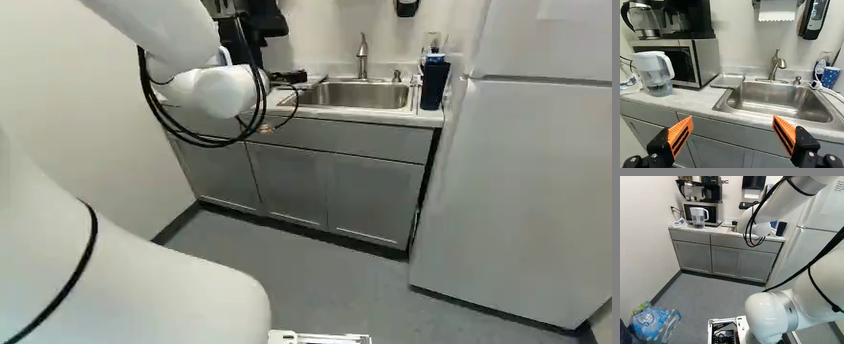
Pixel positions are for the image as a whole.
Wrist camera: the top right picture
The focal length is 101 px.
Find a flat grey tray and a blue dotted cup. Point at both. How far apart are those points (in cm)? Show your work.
Flat grey tray: at (726, 80), depth ≈ 83.2 cm
Blue dotted cup: at (830, 76), depth ≈ 65.1 cm
Offset across the image ≈ 68.7 cm
Depth offset = 83.2 - 65.1 = 18.1 cm
Distance = √(offset across the image² + depth offset²) = √(68.7² + 18.1²) = 71.0 cm
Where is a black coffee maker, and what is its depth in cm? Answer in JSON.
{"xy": [688, 14], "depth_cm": 64.0}
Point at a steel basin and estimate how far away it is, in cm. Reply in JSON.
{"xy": [779, 99], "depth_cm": 83.0}
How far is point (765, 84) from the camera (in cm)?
82.4
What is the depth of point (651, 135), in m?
0.786
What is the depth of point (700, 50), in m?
0.617
